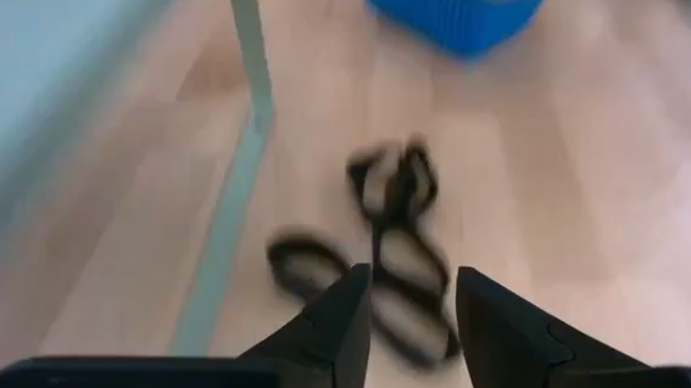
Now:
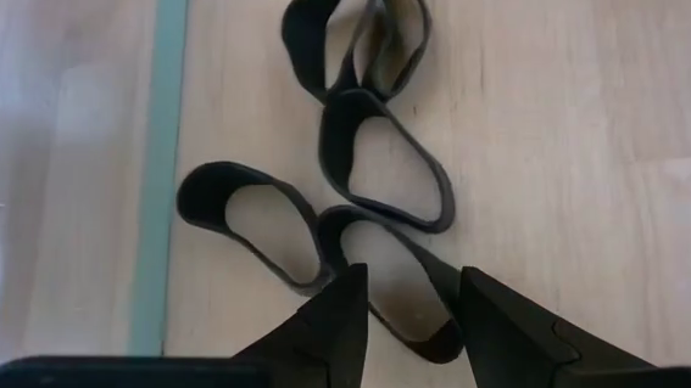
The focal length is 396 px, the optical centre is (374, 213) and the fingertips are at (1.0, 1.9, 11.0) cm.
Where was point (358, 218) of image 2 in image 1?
[384, 284]
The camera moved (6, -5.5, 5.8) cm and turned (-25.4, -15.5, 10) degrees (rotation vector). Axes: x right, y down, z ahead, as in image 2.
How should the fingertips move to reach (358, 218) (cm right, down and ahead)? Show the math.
In image 1: (384, 284)
Lens distortion: small
Without the rotation = (384, 284) rotated by (25.4, 15.5, -10) degrees = (494, 91)
Disparity in x = 494 - 358 = 136 px
Pixels from centre = 494 - 374 = 120 px
Depth = (focal length · move right - pixels from centre · move ahead) / disparity = (396 · 6 - 120 · 5.8) / 136 = (2376 - 696) / 136 = 1680 / 136 = 12.4 cm
Right of the camera = (x - centre x) · depth / focal length = (358 - 374) · 12.4 / 396 = -0.5 cm
Down from the camera = (y - centre y) · depth / focal length = (218 - 213) · 12.4 / 396 = 0.2 cm
Offset = (right, down, depth) - fingertips = (-0.5, 0.2, 12.4) - (1.0, 1.9, 11.0) = (-1.5, -1.7, 1.4) cm
Between the fingers? no
